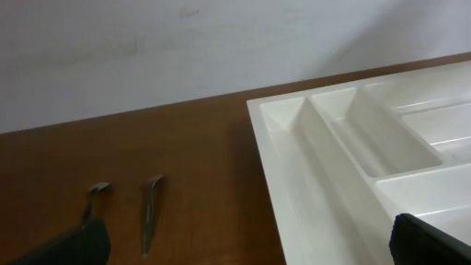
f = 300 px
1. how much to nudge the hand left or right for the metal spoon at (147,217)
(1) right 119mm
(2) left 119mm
2
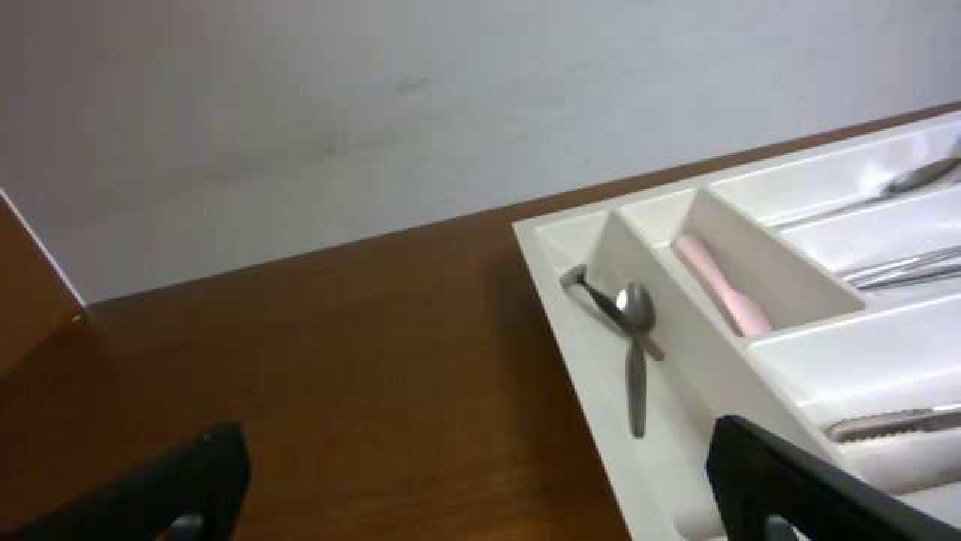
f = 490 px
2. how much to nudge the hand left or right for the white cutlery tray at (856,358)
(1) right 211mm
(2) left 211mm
1
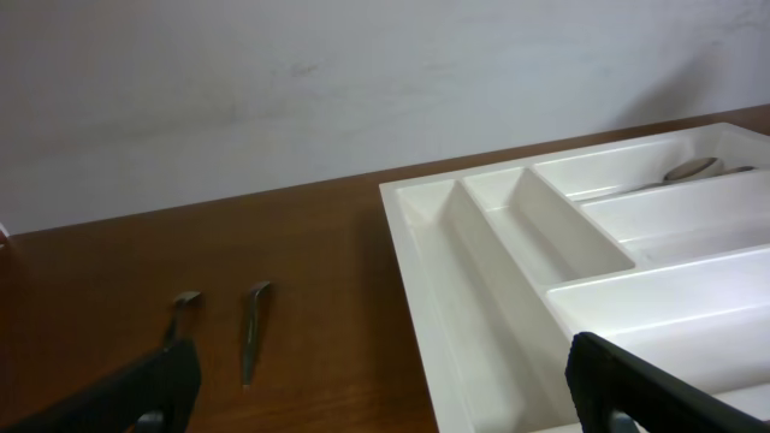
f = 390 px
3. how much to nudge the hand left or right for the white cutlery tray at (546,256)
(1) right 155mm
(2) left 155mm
1
